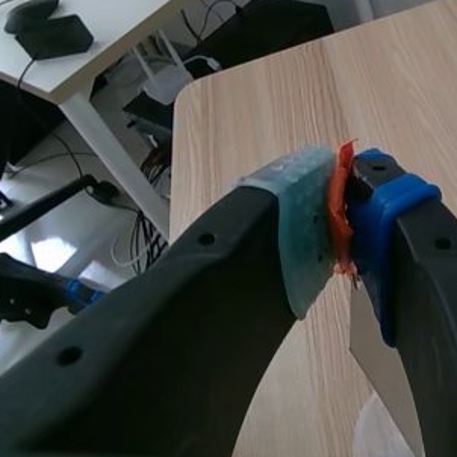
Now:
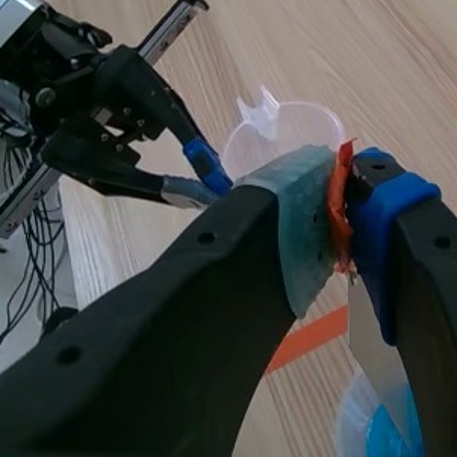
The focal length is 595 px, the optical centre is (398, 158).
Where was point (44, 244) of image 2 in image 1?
hidden
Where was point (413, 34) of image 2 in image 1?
out of view
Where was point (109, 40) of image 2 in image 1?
hidden
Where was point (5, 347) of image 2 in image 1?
hidden
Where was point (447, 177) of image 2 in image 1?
out of view
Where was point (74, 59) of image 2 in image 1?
hidden
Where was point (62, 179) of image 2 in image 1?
hidden
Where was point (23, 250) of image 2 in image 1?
hidden
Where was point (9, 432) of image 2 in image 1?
on the gripper
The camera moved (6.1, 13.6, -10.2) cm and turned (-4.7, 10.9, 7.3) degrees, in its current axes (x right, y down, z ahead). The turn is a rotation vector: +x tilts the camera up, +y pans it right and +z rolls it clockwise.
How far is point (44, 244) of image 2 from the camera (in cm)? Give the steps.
In image 1: hidden, so can't triangulate
Depth ≈ 137.6 cm
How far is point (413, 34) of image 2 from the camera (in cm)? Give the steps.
In image 1: out of view, so can't triangulate
Depth ≈ 61.8 cm
